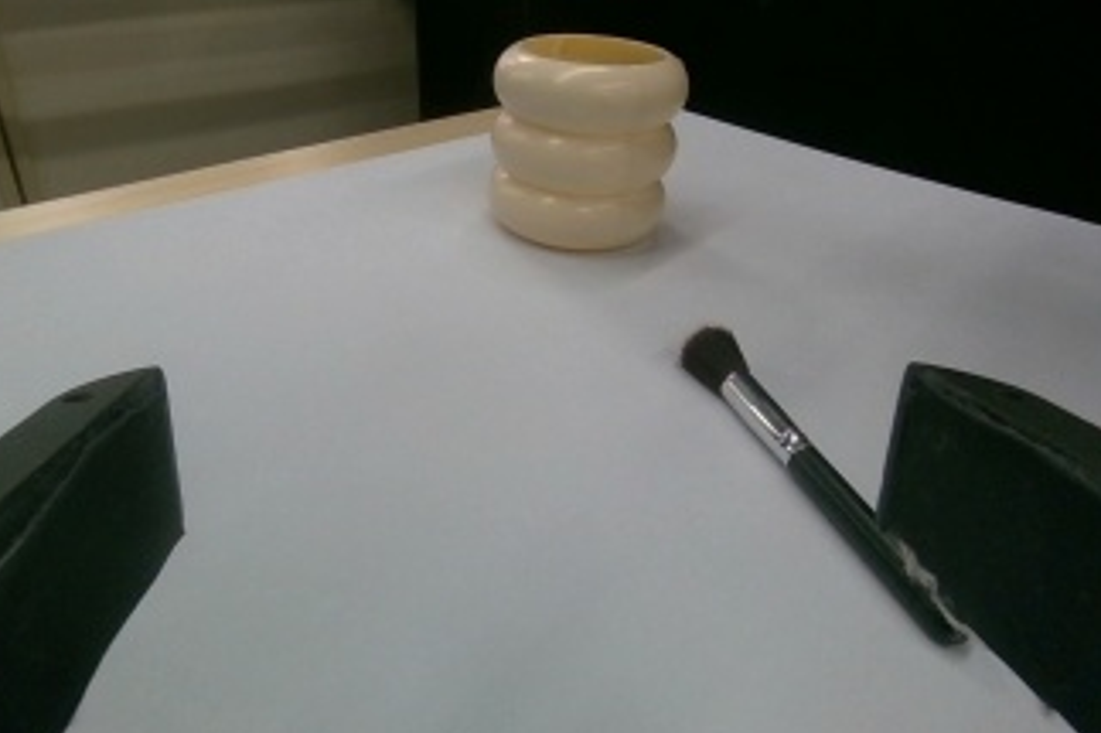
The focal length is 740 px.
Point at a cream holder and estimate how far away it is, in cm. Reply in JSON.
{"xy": [591, 90], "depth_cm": 36.0}
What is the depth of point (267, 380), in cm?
30.0
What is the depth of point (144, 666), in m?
0.192
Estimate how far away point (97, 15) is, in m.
1.368
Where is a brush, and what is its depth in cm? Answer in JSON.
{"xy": [710, 359], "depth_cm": 30.4}
